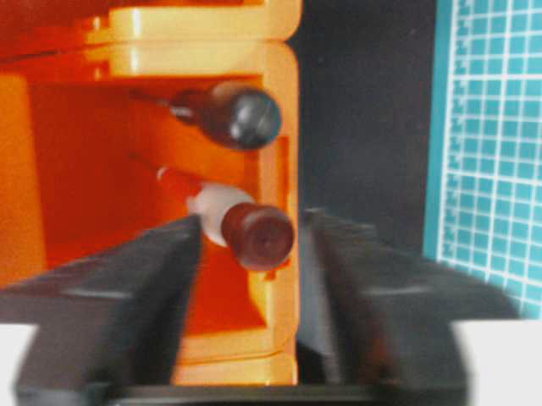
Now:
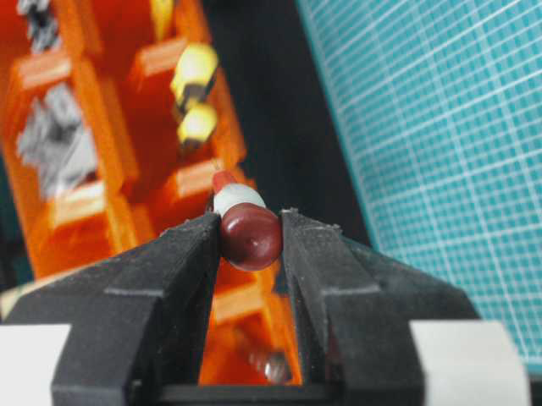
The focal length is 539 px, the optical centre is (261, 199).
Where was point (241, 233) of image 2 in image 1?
moved
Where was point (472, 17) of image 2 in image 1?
out of view
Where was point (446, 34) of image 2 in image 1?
out of view
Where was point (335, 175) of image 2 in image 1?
[378, 90]
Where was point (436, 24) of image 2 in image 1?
out of view
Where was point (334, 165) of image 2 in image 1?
[383, 72]
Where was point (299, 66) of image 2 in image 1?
out of view
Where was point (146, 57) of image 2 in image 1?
out of view
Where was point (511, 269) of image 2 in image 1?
out of view
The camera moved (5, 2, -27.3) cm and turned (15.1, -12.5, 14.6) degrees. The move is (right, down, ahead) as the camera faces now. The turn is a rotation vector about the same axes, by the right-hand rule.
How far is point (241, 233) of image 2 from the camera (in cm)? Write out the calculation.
Match in image 1: it moved, so can't triangulate
Estimated depth: about 14.7 cm
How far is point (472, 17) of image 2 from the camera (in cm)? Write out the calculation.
Match in image 1: out of view, so can't triangulate
Estimated depth: about 39.8 cm
